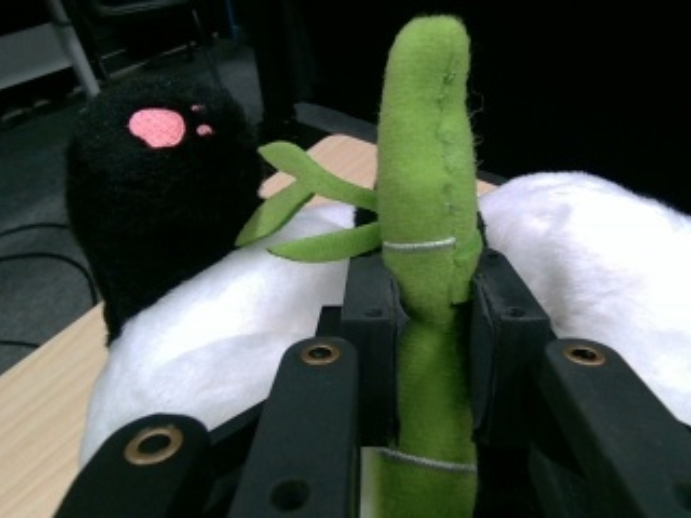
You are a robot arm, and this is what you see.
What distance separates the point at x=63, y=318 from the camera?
roughly 1.27 meters
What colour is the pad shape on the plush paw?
Pink
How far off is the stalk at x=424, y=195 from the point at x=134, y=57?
roughly 2.68 meters
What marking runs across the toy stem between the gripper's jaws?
Thin silvery-grey stitched lines
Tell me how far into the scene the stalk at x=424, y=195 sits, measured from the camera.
roughly 0.09 meters
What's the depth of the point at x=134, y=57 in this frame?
roughly 2.36 meters
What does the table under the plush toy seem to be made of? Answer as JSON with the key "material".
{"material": "wood"}
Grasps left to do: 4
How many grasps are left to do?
4 grasps
